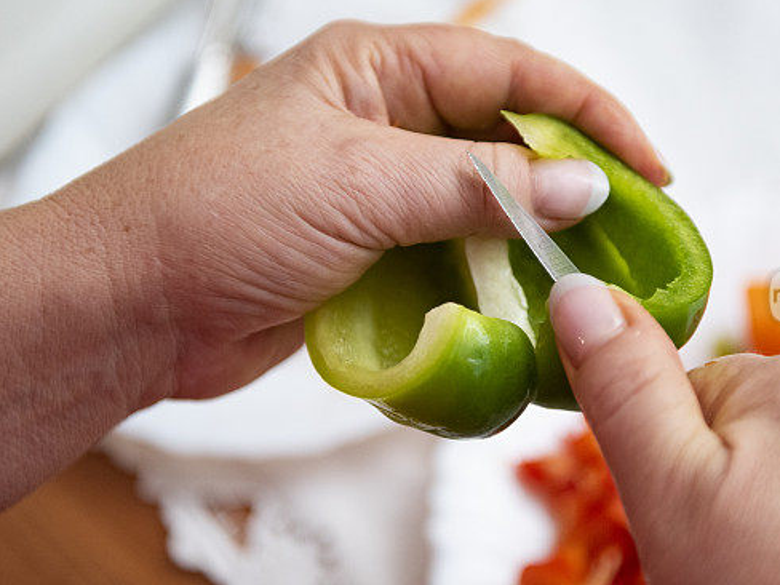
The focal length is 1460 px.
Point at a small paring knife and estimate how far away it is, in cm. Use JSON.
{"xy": [526, 226], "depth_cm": 29.9}
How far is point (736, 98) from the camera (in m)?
0.491
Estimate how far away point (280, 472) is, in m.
0.434
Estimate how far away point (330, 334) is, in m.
0.331
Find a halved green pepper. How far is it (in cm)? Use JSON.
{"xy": [496, 304], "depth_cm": 34.4}
